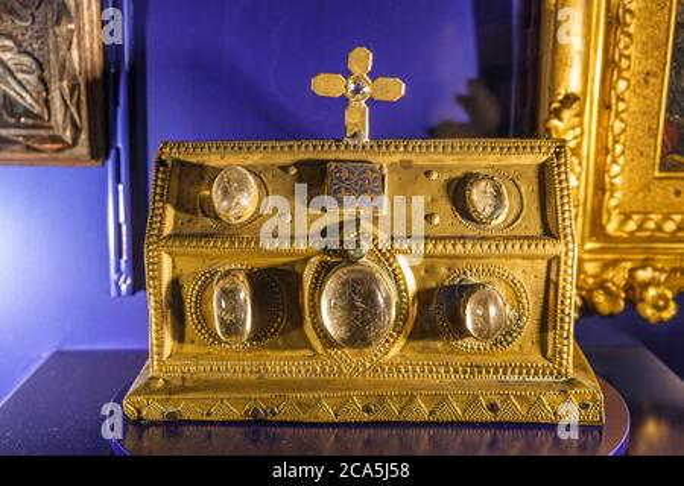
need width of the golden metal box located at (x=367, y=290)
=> 7.3 in.
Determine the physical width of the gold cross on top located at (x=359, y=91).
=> 1.7 in.
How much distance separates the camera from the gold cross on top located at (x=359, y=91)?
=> 17.6 in.
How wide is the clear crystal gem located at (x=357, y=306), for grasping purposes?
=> 1.2 in.
